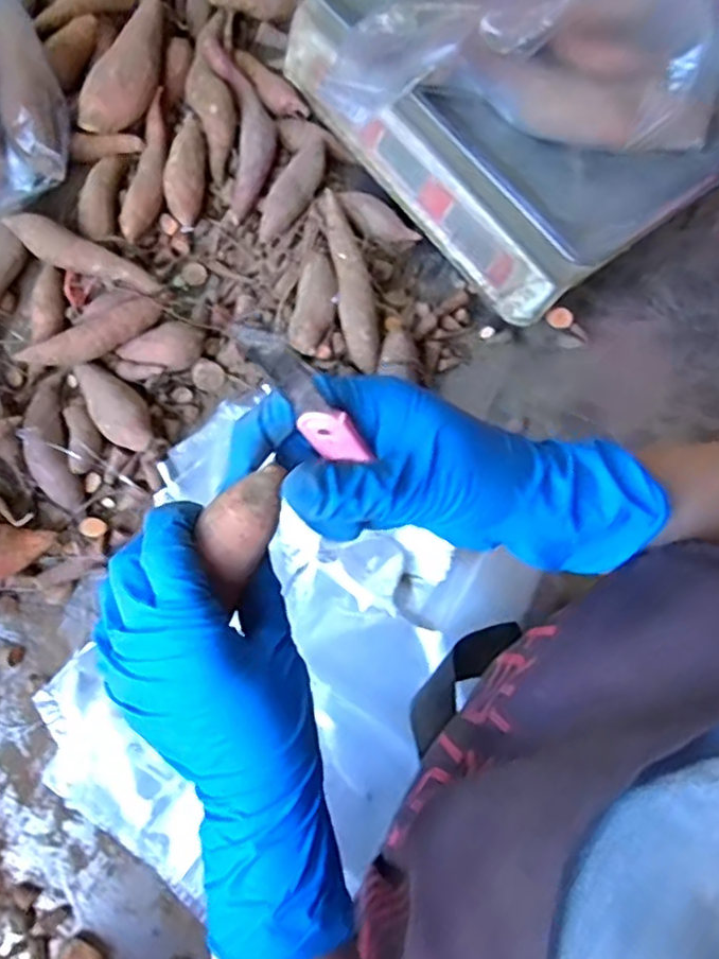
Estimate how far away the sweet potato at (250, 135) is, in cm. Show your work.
Edges: (205, 34), (239, 223)
Actual size ≈ 16.7 cm
Size in the image = sqrt((239 - 205)^2 + (223 - 34)^2) = 192 px
Focal length ≈ 710 px
Depth = focal length * actual size / size in the image = 710 * 16.7 / 192 = 61.8 cm
